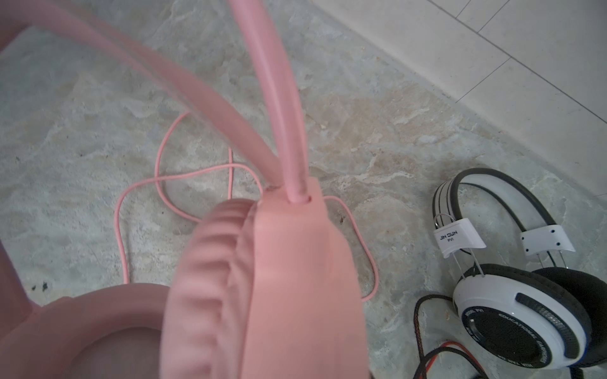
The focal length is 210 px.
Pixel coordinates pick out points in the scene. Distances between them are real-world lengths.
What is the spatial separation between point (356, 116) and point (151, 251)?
0.317m

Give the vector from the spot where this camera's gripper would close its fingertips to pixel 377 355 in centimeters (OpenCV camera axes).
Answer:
(10.2, 11.5, 15.5)

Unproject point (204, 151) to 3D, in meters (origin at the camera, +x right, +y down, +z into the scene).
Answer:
(-0.112, -0.062, 0.269)

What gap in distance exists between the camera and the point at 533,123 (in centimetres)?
36.2

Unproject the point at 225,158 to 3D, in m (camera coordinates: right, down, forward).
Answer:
(-0.085, -0.054, 0.272)

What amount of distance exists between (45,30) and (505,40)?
612 mm

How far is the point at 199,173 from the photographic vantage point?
10.28 inches

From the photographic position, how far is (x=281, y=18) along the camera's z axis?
34.2cm

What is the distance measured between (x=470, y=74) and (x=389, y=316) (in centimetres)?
38.4

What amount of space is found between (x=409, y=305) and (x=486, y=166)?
255 mm

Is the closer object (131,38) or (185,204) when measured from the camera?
(185,204)

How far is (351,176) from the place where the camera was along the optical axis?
29.8 centimetres

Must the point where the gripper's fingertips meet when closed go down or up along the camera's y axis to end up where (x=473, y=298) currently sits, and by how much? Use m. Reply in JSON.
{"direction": "down", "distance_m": 0.044}

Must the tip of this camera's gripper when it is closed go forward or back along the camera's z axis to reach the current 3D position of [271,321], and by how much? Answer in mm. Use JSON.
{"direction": "back", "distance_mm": 54}

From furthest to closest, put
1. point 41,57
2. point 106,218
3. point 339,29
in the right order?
point 339,29
point 41,57
point 106,218

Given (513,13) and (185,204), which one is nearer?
(185,204)

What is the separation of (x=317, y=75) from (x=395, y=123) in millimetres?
141

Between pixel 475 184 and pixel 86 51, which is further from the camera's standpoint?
pixel 475 184

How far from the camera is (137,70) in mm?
279

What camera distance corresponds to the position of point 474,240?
0.235 metres

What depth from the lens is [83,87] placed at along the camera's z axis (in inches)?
10.28

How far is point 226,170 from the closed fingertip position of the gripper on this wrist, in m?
0.212

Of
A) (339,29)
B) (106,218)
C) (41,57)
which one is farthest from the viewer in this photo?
(339,29)

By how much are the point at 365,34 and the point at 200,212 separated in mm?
398

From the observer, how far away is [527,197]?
0.301 metres

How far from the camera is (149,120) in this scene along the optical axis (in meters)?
0.266

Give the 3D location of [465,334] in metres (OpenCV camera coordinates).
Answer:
(0.223, 0.157, 0.274)
